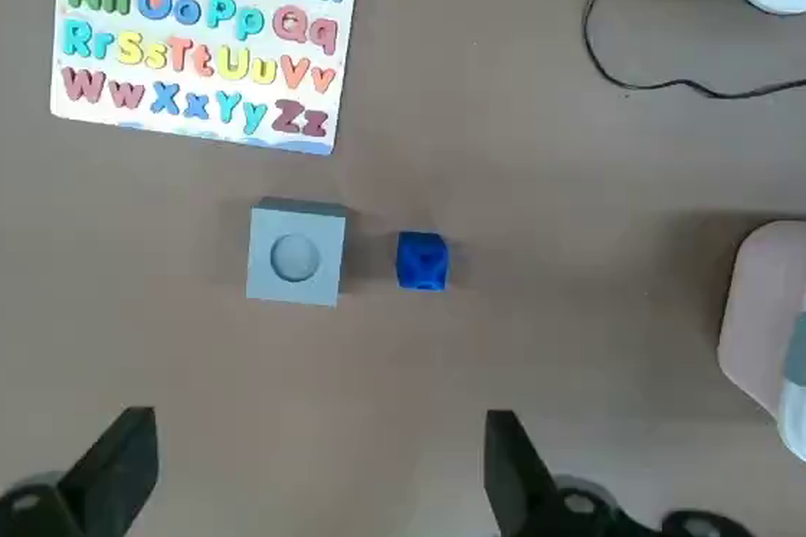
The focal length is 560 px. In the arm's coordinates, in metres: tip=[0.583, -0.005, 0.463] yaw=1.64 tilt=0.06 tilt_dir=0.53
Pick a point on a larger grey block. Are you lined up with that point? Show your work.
Larger grey block: pixel (297, 254)
Going straight down, the gripper lands at: (340, 213)
Error right in the picture ≈ -0.044 m
Error up in the picture ≈ -0.038 m
Picture right, in the arm's axes = (cos(yaw), sin(yaw)) = (cos(1.64), sin(1.64)) = (-0.069, 0.998)
Picture up, in the arm's axes = (-sin(yaw), cos(yaw)) = (-0.998, -0.069)
Move = error right × picture right + error up × picture up = -0.044 × (-0.069, 0.998) + (-0.038) × (-0.998, -0.069) = (0.041, -0.041) m
New position = tip + move = (0.583, -0.005) + (0.041, -0.041) = (0.624, -0.046) m
Distance to move = √(0.041² + (-0.041)²) = 0.058 m
Lined up (within 0.02 m)? 0.058 ≥ 0.02, so no
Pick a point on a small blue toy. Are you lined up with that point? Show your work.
Small blue toy: pixel (422, 262)
Going straight down, the gripper lands at: (340, 213)
Error right in the picture ≈ 0.079 m
Error up in the picture ≈ -0.047 m
Picture right, in the arm's axes = (cos(yaw), sin(yaw)) = (cos(1.64), sin(1.64)) = (-0.069, 0.998)
Picture up, in the arm's axes = (-sin(yaw), cos(yaw)) = (-0.998, -0.069)
Move = error right × picture right + error up × picture up = 0.079 × (-0.069, 0.998) + (-0.047) × (-0.998, -0.069) = (0.041, 0.082) m
New position = tip + move = (0.583, -0.005) + (0.041, 0.082) = (0.624, 0.077) m
Distance to move = √(0.041² + 0.082²) = 0.092 m
Lined up (within 0.02 m)? 0.092 ≥ 0.02, so no
